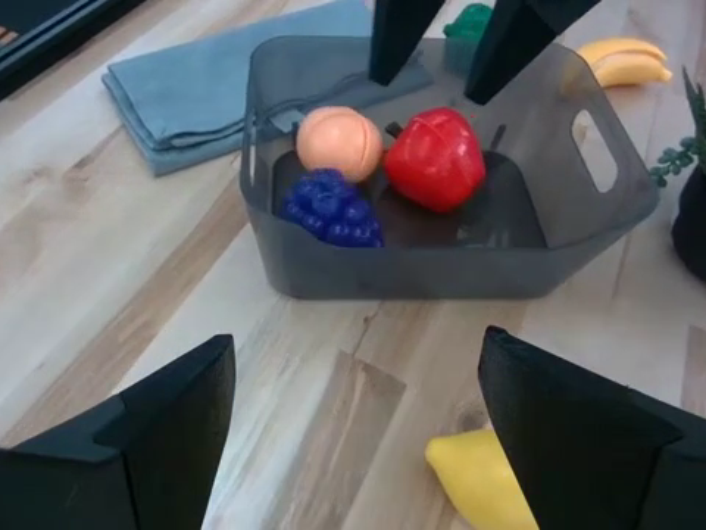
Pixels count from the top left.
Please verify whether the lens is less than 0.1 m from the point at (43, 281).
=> no
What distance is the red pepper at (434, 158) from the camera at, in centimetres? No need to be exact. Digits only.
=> 28
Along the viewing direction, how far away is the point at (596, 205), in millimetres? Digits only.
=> 273
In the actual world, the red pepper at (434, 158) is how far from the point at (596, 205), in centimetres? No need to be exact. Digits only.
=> 9
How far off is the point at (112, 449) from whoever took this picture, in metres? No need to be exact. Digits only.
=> 0.06
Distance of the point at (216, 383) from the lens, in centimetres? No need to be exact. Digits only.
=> 9
